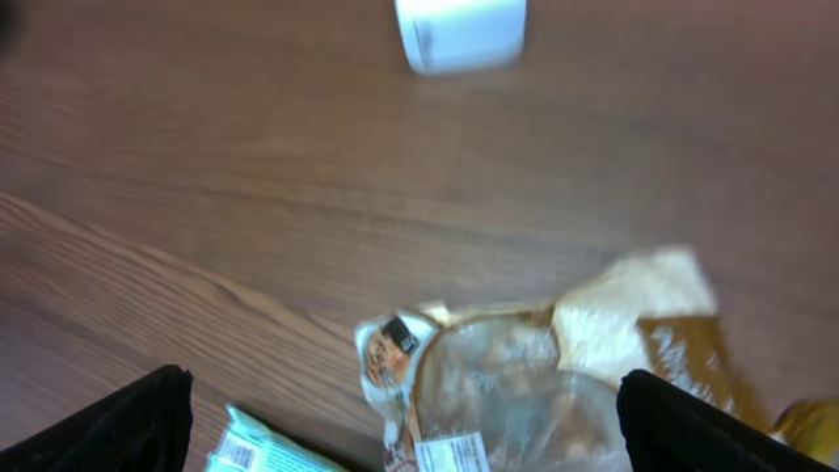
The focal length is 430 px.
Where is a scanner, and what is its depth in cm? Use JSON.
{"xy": [459, 33], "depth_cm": 30.5}
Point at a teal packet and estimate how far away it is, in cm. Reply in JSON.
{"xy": [269, 450], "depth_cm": 26.5}
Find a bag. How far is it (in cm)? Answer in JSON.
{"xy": [525, 386], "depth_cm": 24.4}
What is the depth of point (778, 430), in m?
0.244
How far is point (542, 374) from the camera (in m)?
0.246
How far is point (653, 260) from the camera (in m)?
0.281
